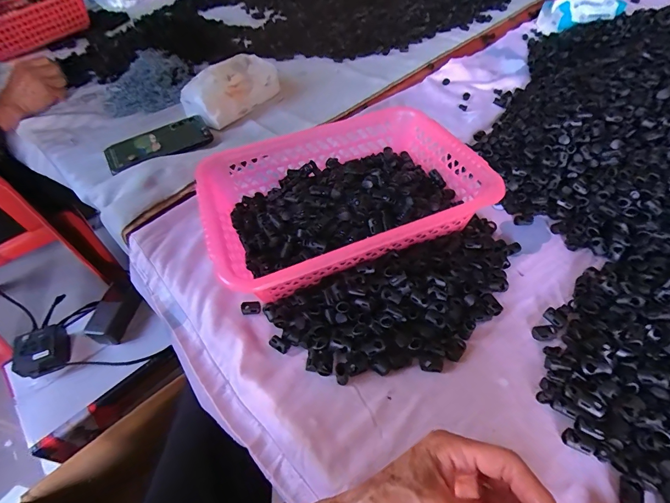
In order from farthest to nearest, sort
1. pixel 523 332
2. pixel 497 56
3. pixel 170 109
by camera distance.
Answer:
pixel 497 56 → pixel 170 109 → pixel 523 332

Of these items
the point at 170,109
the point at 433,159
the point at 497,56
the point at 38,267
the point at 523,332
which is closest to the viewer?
the point at 523,332

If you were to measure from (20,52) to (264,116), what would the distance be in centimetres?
69.4

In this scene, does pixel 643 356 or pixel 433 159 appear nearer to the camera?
pixel 643 356

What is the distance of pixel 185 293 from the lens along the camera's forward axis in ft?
1.293

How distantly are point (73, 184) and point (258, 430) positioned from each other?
46.9 cm

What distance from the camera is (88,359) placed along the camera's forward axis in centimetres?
68.2

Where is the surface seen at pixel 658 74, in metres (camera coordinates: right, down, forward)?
(0.420, -0.230, 0.454)

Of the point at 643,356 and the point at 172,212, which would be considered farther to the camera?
the point at 172,212

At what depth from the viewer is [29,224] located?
2.322 ft

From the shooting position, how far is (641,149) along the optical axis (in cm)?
40.3

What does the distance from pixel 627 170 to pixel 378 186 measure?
28.5 centimetres

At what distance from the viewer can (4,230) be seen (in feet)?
2.296

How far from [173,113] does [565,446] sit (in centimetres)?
69.2

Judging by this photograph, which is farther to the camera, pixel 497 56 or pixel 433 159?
pixel 497 56

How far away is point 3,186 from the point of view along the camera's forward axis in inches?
24.95

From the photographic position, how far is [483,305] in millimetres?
348

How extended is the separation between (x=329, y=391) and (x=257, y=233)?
0.177 metres

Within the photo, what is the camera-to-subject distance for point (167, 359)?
2.258ft

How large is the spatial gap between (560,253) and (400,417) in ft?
0.869

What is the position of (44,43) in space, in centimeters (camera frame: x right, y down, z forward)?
(-67.3, -48.3, 81.0)

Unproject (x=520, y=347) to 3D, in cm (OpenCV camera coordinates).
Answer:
(17.3, 9.0, 32.6)

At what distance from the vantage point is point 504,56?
2.405ft
